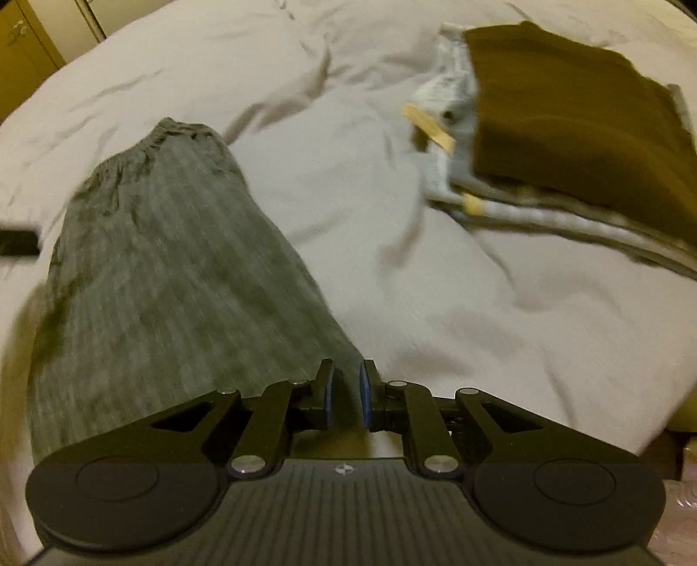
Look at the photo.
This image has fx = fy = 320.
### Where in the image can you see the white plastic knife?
Can't see any white plastic knife.

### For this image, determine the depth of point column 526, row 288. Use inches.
6.7 inches.

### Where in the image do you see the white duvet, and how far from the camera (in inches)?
column 479, row 304, 6.8 inches

